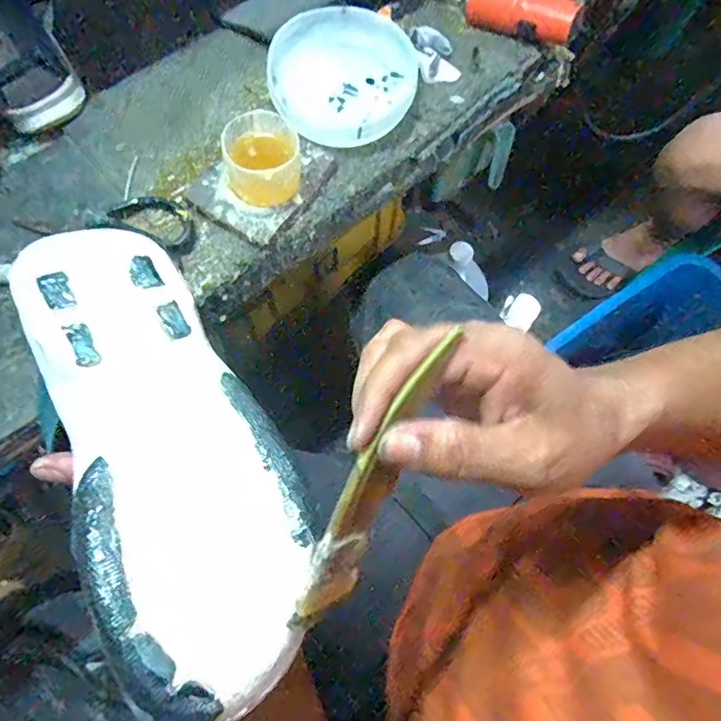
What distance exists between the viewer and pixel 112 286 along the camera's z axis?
0.991ft

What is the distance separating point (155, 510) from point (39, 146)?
0.47 m

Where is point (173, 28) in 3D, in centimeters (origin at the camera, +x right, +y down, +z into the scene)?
(-20.5, -36.4, 56.9)

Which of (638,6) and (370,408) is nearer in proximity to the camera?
(370,408)

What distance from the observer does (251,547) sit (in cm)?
24.7

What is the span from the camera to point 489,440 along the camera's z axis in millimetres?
208

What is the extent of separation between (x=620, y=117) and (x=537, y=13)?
0.972 feet

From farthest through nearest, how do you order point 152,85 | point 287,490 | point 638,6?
1. point 638,6
2. point 152,85
3. point 287,490

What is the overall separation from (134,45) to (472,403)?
1.883ft

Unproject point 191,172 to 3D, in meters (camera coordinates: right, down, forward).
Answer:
(-0.166, -0.185, 0.511)

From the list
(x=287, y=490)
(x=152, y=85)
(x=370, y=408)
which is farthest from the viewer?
(x=152, y=85)

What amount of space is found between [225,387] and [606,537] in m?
0.25

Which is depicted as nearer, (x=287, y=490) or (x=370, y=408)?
(x=370, y=408)

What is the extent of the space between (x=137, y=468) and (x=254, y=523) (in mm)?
63

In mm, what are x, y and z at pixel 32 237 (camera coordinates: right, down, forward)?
(-309, -116, 490)

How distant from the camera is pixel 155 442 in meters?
0.26

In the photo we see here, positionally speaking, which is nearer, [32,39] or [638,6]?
[32,39]

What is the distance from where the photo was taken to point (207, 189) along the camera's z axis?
0.49m

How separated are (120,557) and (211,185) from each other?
0.37 m

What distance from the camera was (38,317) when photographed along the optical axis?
0.28 meters

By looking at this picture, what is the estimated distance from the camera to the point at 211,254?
19.20 inches

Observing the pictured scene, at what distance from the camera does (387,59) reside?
545mm

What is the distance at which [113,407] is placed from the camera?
0.27m
